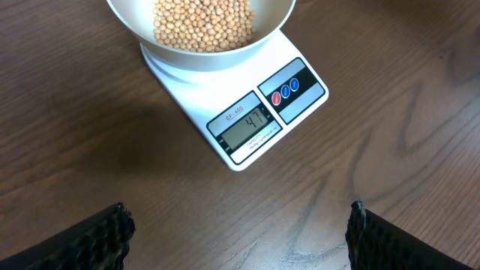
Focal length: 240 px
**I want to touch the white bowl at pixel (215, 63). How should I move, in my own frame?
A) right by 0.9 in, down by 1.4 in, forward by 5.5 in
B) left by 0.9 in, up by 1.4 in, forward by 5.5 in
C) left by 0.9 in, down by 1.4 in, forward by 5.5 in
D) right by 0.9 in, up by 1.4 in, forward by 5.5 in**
B) left by 0.9 in, up by 1.4 in, forward by 5.5 in

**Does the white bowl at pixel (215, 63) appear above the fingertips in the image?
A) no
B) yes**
B) yes

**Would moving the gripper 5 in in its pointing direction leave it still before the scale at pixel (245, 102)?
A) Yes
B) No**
A) Yes

